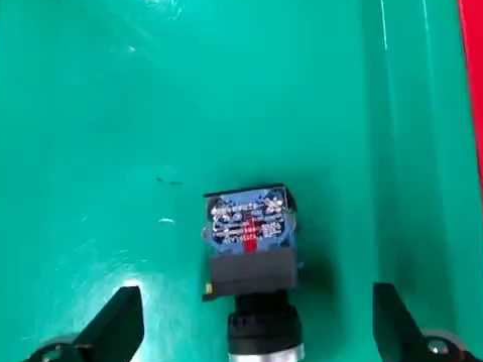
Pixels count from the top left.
**To tow the green tray at column 159, row 140 toward the nearer side edge of the picture, do you pull it left?**
yes

**Which direction of camera yaw, right or left, would take the green tray at column 159, row 140 farther from the middle of the image?**
right

